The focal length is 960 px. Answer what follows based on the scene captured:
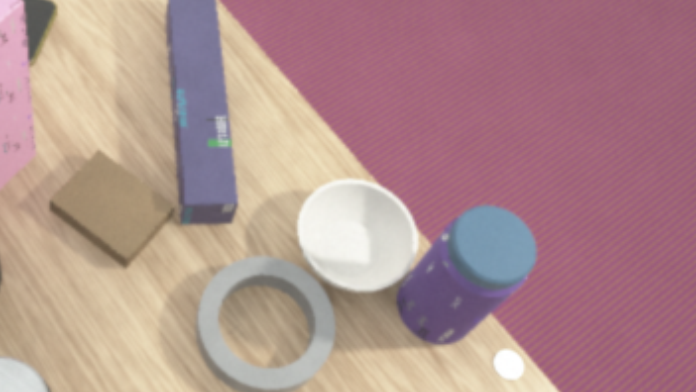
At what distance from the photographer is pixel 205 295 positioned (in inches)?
29.23

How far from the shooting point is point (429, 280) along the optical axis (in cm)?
73.1

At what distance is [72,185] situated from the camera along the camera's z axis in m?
0.759

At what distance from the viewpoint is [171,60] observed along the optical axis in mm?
830

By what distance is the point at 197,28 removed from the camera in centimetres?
83.4

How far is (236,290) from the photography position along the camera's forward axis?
2.540 ft
